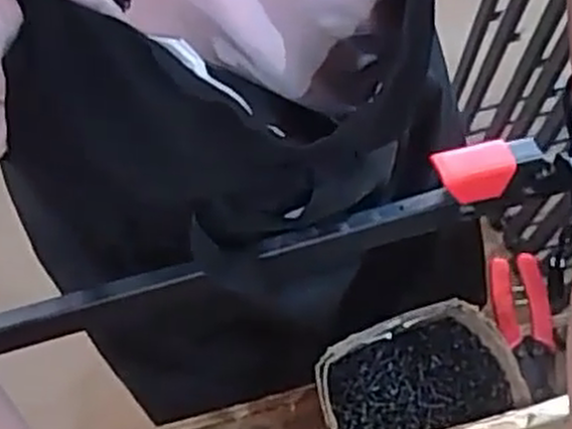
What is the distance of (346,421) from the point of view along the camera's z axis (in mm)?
688

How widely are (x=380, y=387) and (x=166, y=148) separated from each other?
0.373 m

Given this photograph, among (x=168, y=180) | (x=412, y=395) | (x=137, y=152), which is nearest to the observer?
(x=137, y=152)

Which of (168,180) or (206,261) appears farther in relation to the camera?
(206,261)

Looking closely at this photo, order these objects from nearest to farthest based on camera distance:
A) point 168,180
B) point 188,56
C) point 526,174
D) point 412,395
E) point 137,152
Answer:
point 188,56, point 137,152, point 168,180, point 526,174, point 412,395

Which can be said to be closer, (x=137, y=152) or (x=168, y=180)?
(x=137, y=152)

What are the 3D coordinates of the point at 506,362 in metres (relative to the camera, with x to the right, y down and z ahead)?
(0.187, 0.125, 0.675)

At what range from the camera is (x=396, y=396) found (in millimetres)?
698

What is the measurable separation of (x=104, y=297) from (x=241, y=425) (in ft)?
0.822

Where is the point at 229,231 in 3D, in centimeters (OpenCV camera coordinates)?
(-3.6, 1.0, 50.1)

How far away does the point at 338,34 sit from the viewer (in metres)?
0.380

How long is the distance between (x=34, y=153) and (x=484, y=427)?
1.050 ft

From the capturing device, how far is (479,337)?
694 millimetres

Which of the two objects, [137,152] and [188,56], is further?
[137,152]

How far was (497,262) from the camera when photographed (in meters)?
0.764

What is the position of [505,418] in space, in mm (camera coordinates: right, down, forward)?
(140, 131, 509)

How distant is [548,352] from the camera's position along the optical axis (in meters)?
0.736

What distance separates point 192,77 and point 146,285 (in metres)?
0.231

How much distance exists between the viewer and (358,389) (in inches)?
27.63

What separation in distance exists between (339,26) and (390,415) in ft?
1.383

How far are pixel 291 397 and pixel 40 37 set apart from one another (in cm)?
48.4

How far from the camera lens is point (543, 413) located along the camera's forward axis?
1.671ft

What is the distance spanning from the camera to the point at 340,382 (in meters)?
0.702
